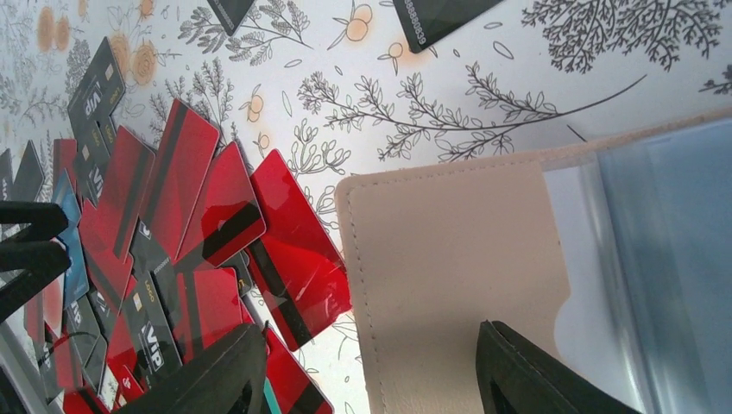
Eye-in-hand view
Input: If a robot asked for the rightmost of the black card at <431, 17> and the red VIP card at <298, 269> picked the black card at <431, 17>, did it make a mistake?
Output: no
Input: Which arrow key, left or right, moves a cursor on this image from the black card at <431, 17> toward the red VIP card at <298, 269>?
Output: left
